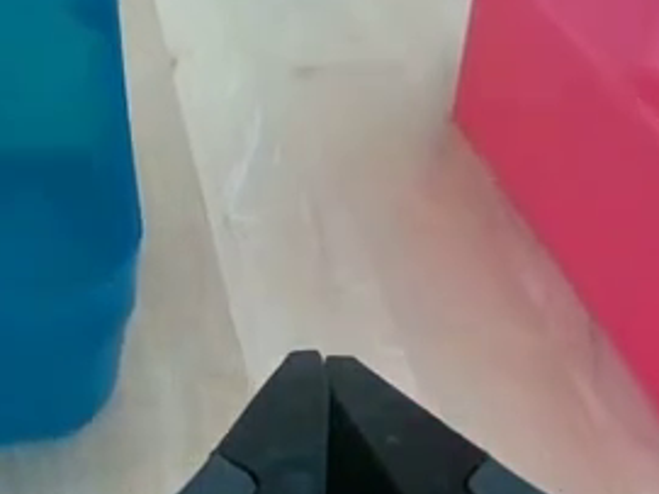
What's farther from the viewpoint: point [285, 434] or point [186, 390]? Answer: Point [186, 390].
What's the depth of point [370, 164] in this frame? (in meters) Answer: Around 0.285 m.
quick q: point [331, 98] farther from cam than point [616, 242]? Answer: Yes.
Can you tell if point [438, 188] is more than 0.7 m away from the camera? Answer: No.
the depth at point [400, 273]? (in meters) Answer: Around 0.254 m.
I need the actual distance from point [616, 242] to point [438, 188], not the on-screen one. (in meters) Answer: Around 0.067 m.
